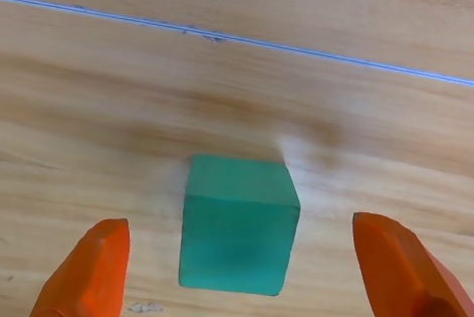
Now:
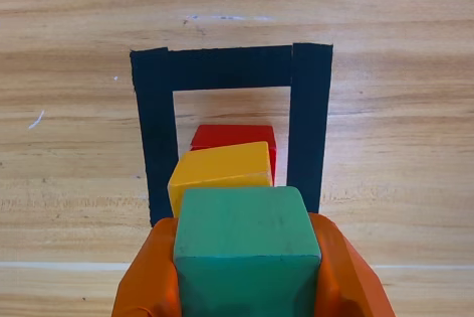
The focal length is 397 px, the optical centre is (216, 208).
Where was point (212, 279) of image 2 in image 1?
moved
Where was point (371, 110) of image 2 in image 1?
out of view
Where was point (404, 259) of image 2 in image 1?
out of view
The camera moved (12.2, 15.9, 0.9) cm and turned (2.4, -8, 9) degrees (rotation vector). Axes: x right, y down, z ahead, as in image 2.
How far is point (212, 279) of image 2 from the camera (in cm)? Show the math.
In image 1: it moved, so can't triangulate
Depth ≈ 11.4 cm
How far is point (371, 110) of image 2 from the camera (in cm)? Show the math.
In image 1: out of view, so can't triangulate
Depth ≈ 20.7 cm
